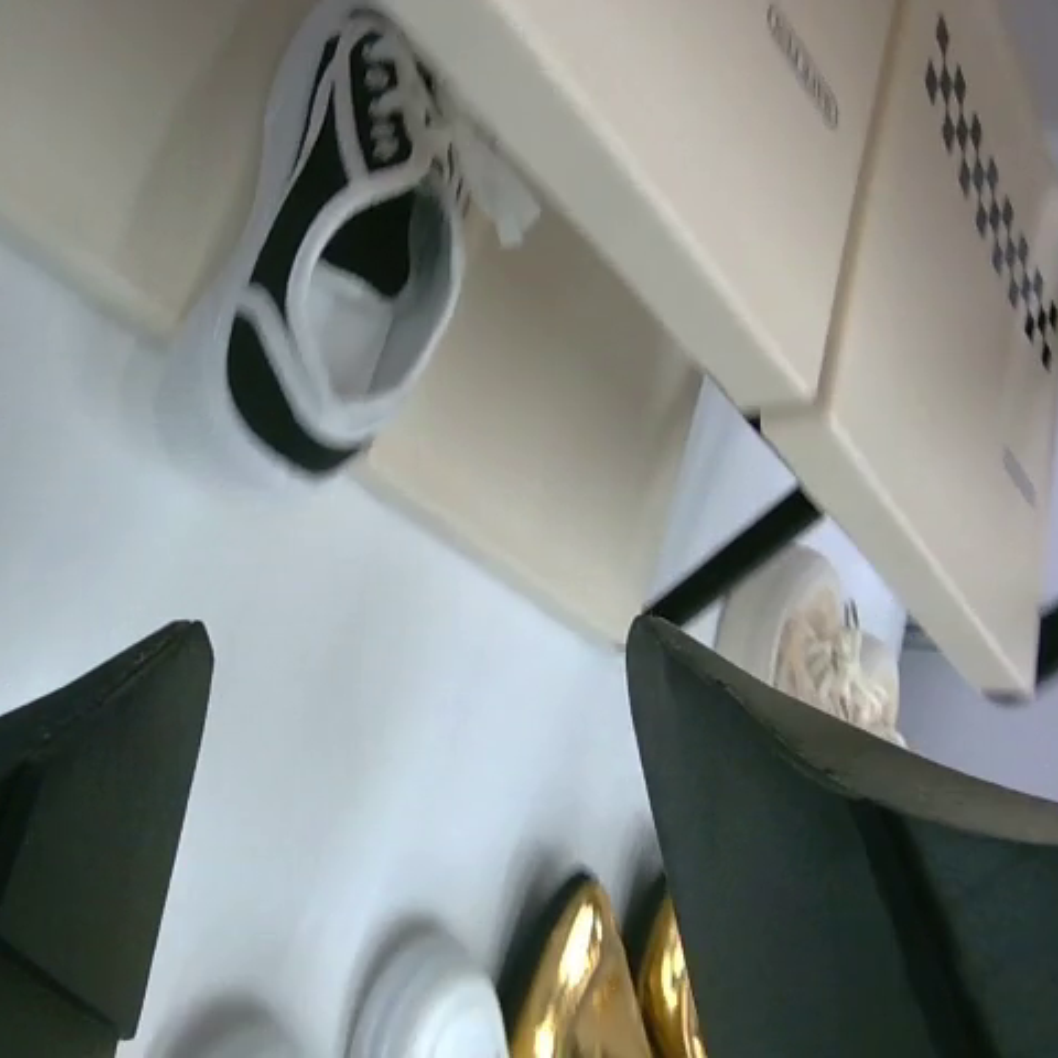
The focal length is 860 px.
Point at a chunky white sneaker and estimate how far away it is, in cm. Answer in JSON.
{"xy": [430, 1001], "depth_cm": 40.2}
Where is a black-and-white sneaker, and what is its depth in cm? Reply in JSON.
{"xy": [307, 342], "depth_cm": 27.5}
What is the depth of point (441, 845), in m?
0.459
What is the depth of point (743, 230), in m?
0.213
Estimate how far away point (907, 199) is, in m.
0.289
